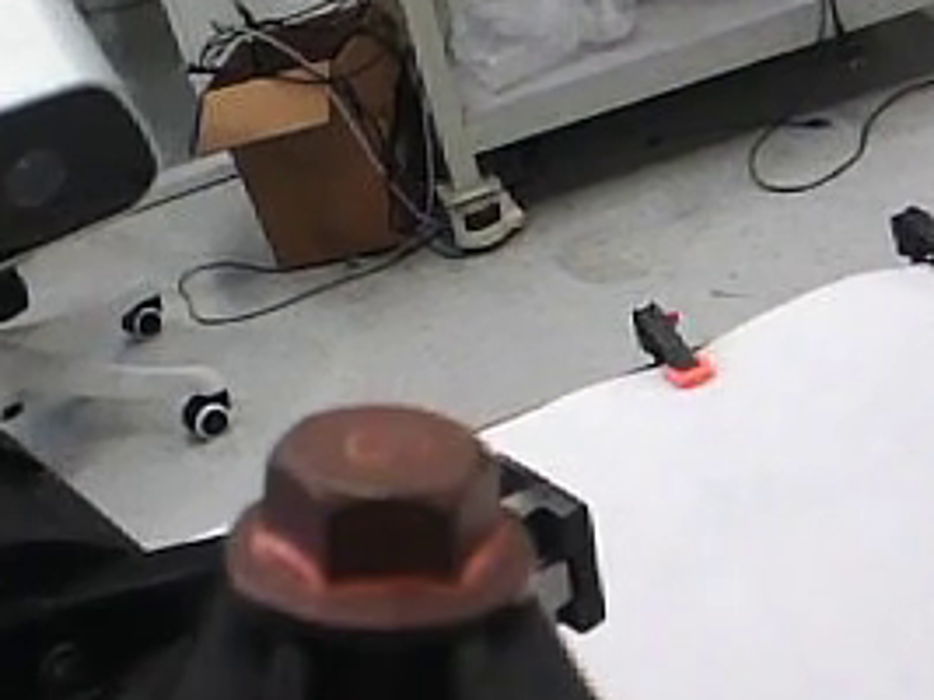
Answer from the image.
Jaw opening for the rusty bolt @ (379,533) (inches)?
=> 0.7
